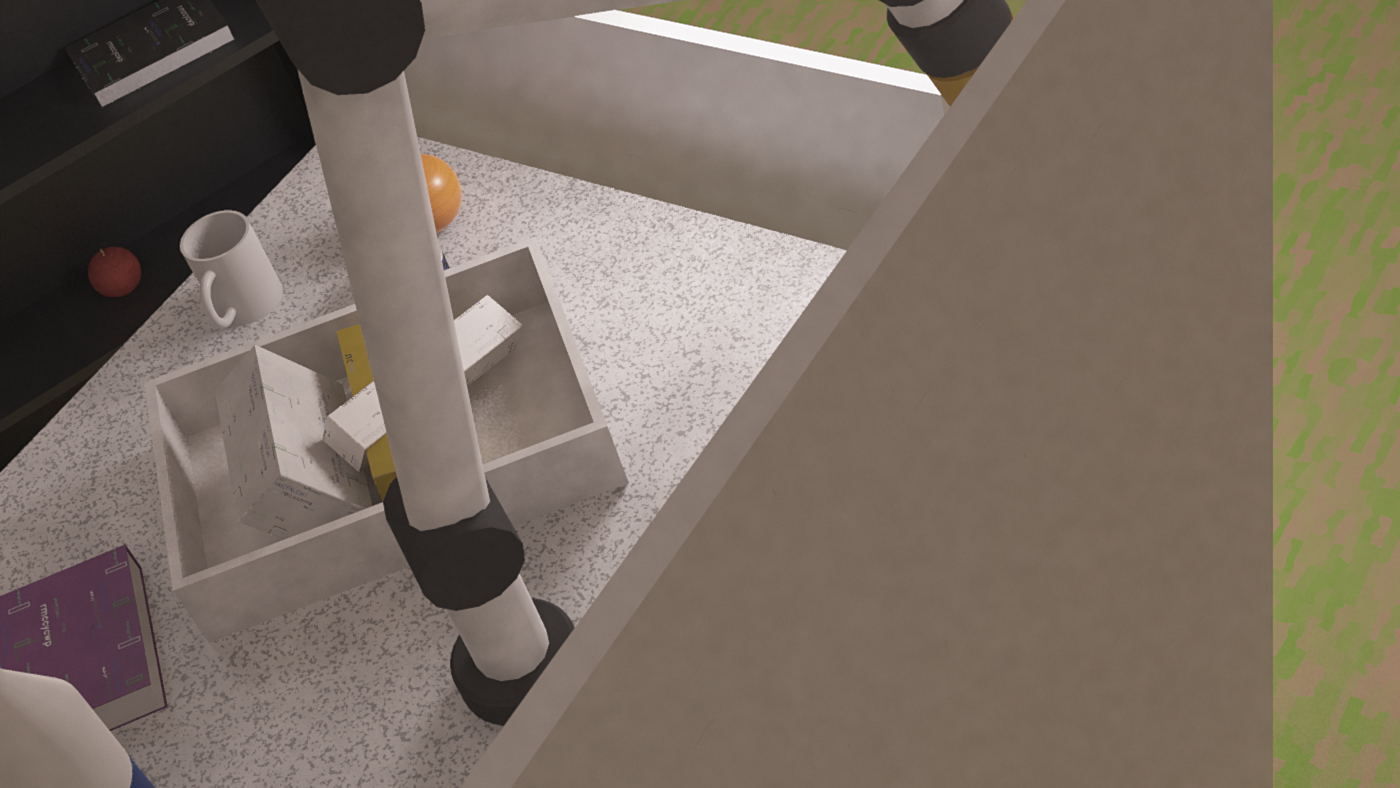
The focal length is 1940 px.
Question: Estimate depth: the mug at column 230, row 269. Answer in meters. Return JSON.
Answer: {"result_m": 1.86}

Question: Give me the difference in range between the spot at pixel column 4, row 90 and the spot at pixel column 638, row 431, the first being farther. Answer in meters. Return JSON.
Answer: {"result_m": 0.80}

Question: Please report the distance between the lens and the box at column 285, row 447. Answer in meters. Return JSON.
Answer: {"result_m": 1.62}

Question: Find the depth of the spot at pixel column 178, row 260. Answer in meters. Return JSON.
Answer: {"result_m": 2.68}

